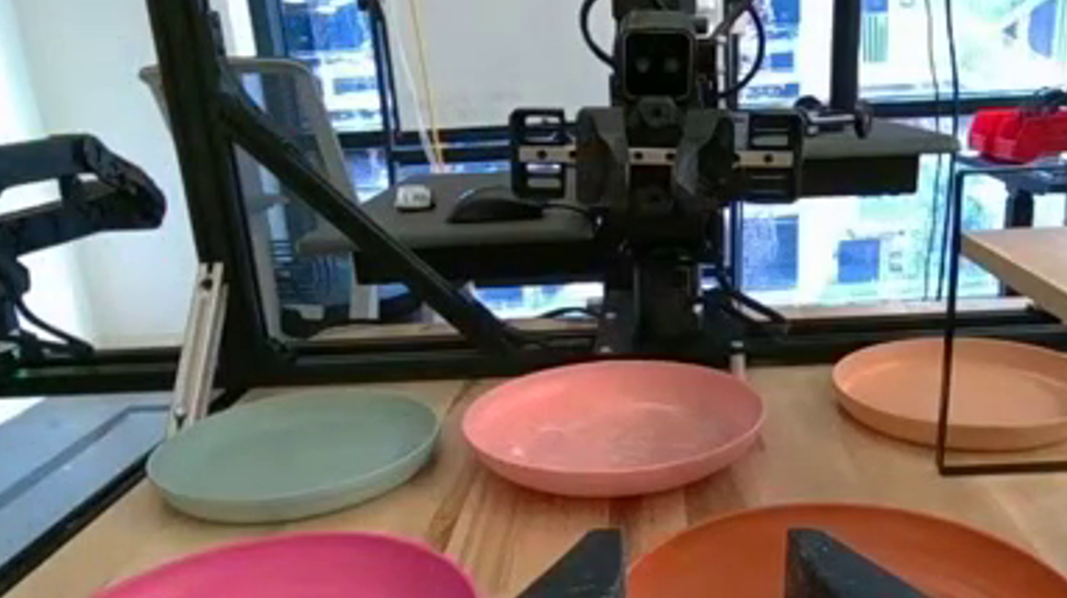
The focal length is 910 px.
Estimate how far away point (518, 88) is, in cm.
316.4
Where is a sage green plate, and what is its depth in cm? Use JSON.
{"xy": [294, 454], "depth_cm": 61.3}
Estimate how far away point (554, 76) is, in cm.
314.6
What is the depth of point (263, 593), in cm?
44.2
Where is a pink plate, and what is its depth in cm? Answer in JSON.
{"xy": [624, 426], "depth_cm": 64.0}
